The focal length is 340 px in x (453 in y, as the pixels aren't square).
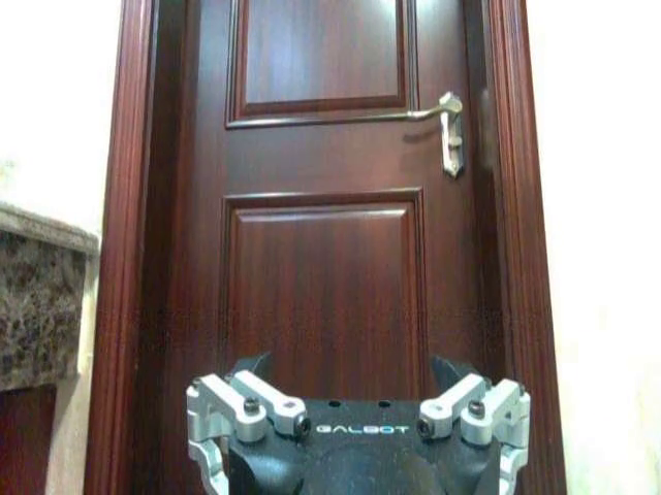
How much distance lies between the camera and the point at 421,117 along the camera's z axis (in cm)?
70.3

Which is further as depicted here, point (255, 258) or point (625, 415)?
point (255, 258)

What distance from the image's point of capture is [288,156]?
29.49 inches

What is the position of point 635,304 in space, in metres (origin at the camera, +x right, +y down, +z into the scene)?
(0.507, 0.071, 0.564)

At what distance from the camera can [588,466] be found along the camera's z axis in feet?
1.750

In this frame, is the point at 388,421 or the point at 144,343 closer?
the point at 388,421

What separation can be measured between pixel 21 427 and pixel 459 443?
72.9cm

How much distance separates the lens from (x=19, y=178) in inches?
25.62

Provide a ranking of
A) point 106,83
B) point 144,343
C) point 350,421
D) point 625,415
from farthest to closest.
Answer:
1. point 106,83
2. point 144,343
3. point 625,415
4. point 350,421

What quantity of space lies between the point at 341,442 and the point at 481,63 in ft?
2.379

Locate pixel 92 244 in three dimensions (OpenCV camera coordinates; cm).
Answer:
(-45.5, -0.7, 60.6)

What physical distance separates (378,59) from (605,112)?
1.484ft

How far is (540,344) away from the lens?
1.799ft

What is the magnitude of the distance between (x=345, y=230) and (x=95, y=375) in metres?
0.514

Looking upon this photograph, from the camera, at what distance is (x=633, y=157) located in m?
0.599

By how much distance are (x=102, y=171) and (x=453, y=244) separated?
2.354ft

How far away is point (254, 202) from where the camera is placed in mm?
740

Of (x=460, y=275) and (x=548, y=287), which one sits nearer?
(x=548, y=287)

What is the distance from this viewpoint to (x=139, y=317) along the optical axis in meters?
0.624

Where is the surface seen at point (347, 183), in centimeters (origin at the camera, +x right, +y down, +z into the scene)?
(2.1, -11.0, 73.1)

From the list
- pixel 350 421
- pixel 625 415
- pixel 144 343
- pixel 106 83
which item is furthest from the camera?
pixel 106 83

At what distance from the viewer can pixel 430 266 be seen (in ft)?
2.272

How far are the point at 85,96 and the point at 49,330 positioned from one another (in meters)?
0.373
